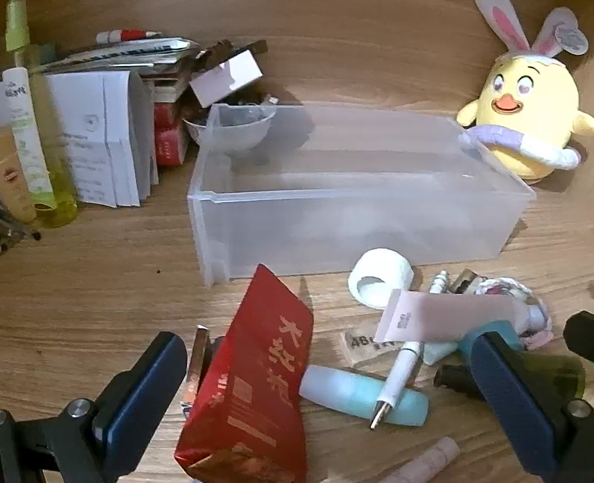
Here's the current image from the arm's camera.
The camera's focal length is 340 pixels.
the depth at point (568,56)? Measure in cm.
~31.8 cm
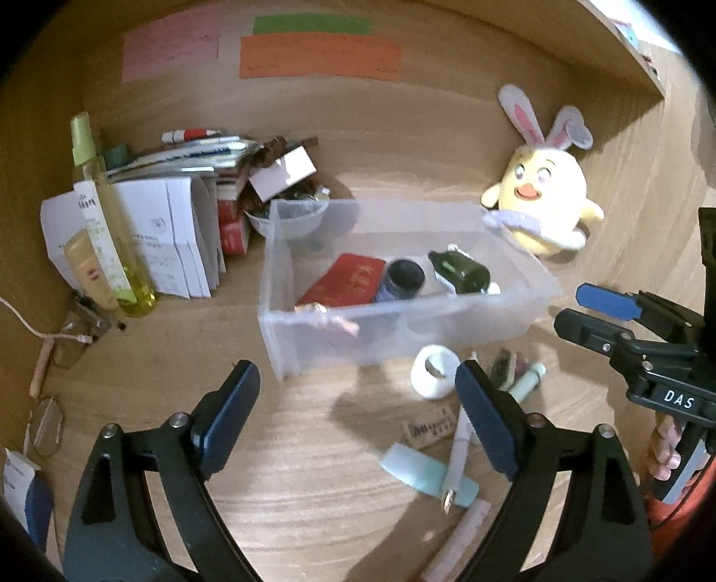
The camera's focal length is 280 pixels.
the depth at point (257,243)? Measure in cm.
~34.1 cm
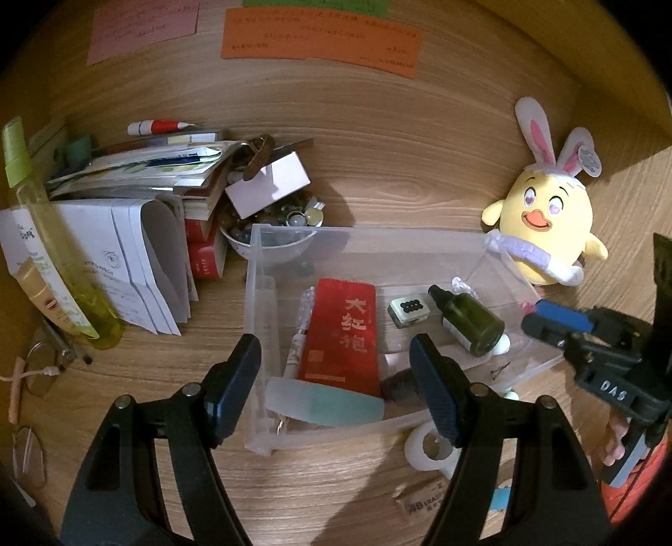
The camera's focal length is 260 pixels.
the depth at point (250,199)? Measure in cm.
~21.6 cm
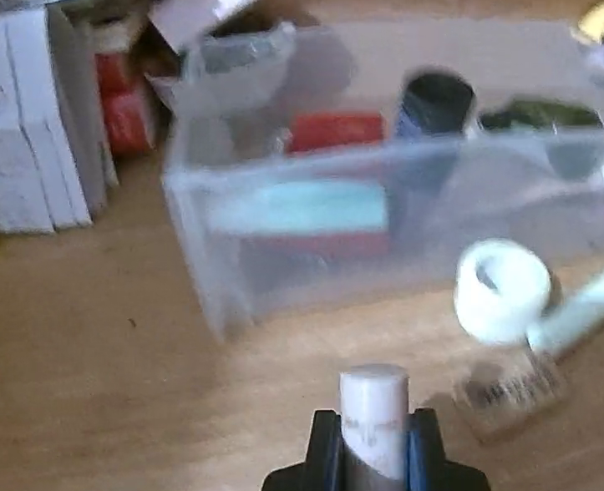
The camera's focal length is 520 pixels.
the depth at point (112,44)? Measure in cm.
~27.9 cm
